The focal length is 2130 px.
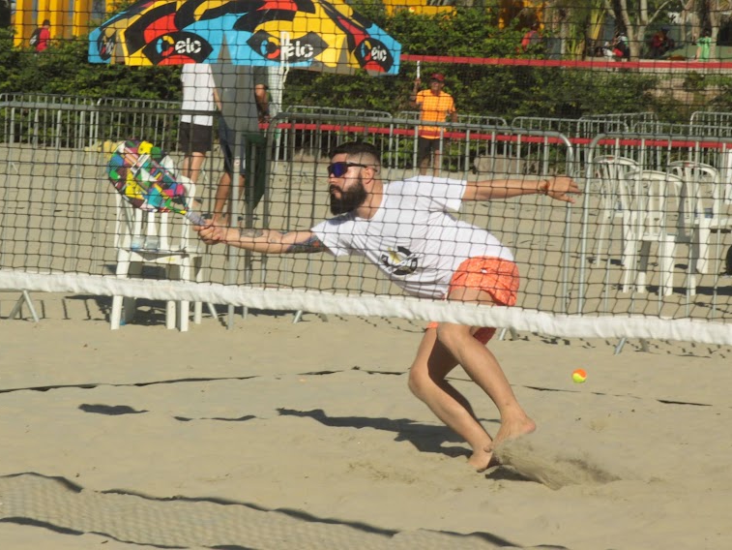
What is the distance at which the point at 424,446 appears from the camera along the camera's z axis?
33.4 feet

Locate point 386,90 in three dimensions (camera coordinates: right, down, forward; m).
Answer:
(0.24, -2.22, 25.62)

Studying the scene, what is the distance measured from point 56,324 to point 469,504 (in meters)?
7.41

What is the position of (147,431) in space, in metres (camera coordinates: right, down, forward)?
(-1.06, 0.76, 10.36)

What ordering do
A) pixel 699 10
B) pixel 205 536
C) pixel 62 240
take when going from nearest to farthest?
pixel 205 536
pixel 699 10
pixel 62 240

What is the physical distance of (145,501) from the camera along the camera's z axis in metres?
8.30

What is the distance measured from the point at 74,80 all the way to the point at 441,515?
2251 cm

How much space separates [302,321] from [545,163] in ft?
7.38

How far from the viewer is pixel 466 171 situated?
15669mm

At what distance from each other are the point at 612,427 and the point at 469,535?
3.50 metres

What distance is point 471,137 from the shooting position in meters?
18.7

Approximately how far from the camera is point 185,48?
660 inches

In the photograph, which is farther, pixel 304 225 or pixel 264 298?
pixel 304 225

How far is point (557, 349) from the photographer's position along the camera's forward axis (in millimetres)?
14768

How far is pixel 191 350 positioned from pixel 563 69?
340 centimetres

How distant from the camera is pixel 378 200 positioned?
9.08 metres

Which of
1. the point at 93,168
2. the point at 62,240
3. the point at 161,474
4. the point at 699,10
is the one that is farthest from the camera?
the point at 93,168

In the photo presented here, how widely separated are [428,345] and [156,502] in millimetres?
1727

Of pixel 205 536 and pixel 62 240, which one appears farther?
pixel 62 240

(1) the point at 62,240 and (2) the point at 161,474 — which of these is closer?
(2) the point at 161,474

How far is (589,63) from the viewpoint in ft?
44.5

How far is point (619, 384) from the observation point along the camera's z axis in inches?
509

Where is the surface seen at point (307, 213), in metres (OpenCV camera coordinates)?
(-0.63, -0.67, 23.22)
